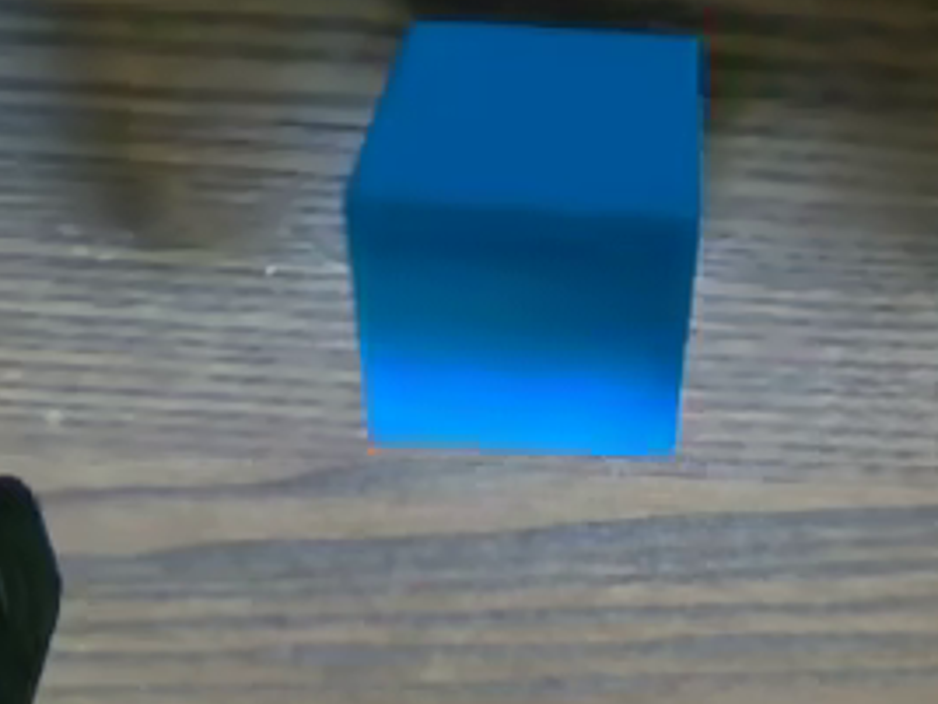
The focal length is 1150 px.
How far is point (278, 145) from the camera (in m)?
0.111
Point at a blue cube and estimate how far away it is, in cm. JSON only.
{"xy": [526, 243], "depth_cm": 8.2}
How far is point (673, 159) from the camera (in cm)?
8.6
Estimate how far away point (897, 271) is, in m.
0.116
